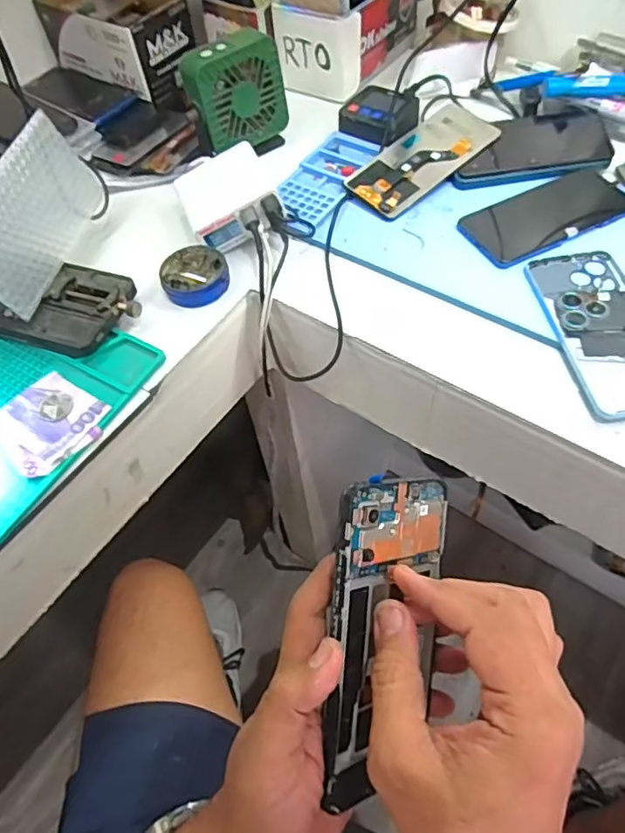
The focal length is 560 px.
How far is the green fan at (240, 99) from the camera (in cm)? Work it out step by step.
Opposite edges: (220, 38), (259, 149)
Actual span parallel to the image plane ≈ 12.5 cm
Apparent span = √((259 − 220)² + (149 − 38)²) = 118 px
Distance = focal length × actual span / apparent span = 560 × 12.5 / 118 = 59.3 cm
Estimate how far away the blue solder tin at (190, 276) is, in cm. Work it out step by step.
Opposite edges: (159, 277), (230, 277)
Actual span parallel to the image plane ≈ 6.6 cm
Apparent span = 230 − 159 = 71 px
Distance = focal length × actual span / apparent span = 560 × 6.6 / 71 = 52.1 cm
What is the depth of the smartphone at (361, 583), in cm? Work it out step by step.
Opposite edges: (388, 475), (358, 805)
Actual span parallel to the image plane ≈ 17.0 cm
Apparent span = √((388 − 358)² + (805 − 475)²) = 331 px
Distance = focal length × actual span / apparent span = 560 × 17.0 / 331 = 28.8 cm
